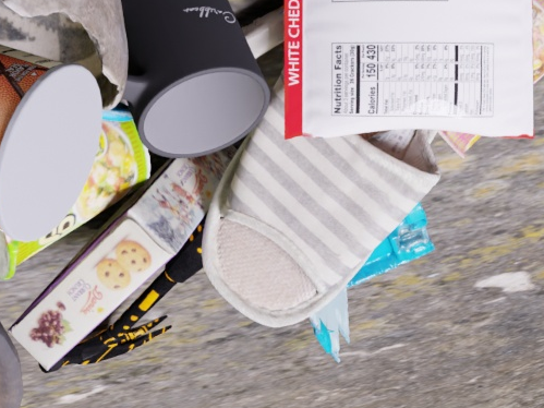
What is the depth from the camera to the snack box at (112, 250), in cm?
68.9
